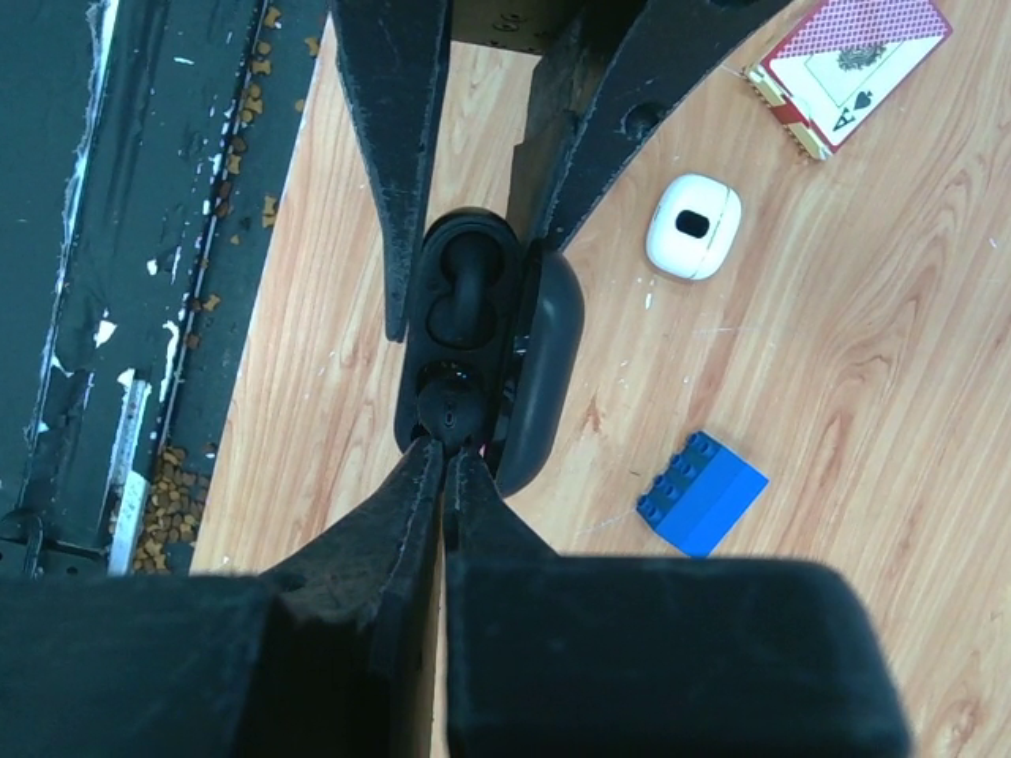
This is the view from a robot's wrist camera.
### Set the gripper width for the blue block at (710, 485): how wide is it? Report lengths in millimeters. Roughly is fine. Digits only.
48

### So how far away from us is the playing-card box at (855, 48) in this picture? Report lengths in millimeters. Roughly is fine. Digits only.
354

